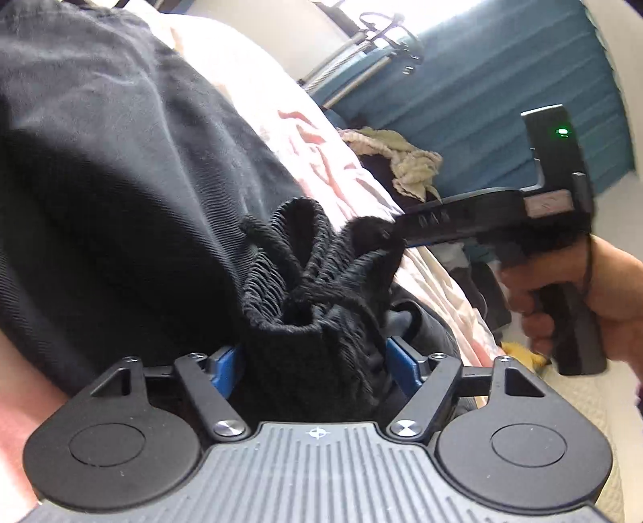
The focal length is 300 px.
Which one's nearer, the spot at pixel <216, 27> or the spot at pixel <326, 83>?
the spot at pixel <216, 27>
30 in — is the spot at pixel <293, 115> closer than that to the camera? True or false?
true
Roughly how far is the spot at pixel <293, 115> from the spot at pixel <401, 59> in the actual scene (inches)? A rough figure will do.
38 in
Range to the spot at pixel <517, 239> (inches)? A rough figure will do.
6 in
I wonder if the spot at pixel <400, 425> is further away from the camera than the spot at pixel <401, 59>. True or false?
false
